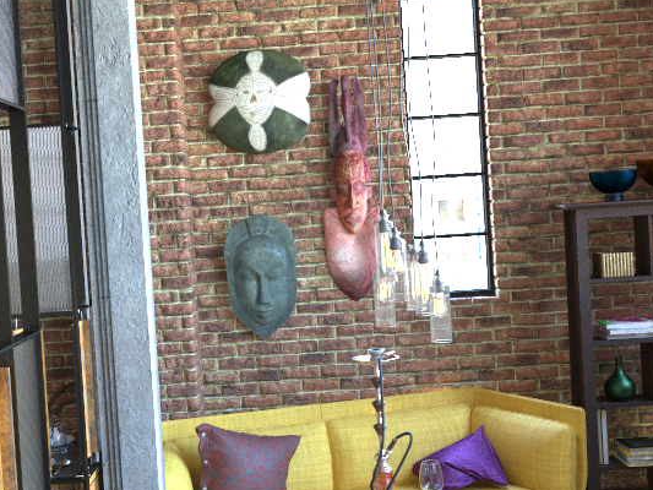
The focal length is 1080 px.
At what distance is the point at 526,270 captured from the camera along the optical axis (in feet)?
18.3

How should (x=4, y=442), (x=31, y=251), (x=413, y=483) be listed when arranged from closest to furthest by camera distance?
(x=4, y=442) < (x=31, y=251) < (x=413, y=483)

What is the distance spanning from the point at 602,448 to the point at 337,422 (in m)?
1.28

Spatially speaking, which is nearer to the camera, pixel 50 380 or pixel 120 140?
pixel 120 140

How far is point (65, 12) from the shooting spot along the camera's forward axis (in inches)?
156

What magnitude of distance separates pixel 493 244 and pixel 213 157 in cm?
150

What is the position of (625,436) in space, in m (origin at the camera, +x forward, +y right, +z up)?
(5.64, 1.52, -0.97)

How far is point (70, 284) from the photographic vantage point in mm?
3746

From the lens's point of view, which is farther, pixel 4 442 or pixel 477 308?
pixel 477 308

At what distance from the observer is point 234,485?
4.70 metres

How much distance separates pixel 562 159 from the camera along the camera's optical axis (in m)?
5.58

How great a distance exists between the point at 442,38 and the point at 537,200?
0.97 meters

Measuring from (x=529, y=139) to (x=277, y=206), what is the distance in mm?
1322

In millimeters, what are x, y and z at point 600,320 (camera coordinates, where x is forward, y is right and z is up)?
(5616, 1387, -382)

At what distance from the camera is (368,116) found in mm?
5524

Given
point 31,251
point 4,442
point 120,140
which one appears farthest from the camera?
point 120,140

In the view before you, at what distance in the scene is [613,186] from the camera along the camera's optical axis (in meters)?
5.23

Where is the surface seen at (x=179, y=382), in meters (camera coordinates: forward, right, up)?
(5.18, -0.71, -0.66)

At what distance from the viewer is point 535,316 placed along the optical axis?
18.4 ft

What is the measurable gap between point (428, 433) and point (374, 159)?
1390mm

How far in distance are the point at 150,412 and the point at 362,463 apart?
1.48 m

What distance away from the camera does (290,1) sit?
18.0 feet

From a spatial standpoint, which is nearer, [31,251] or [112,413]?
[31,251]
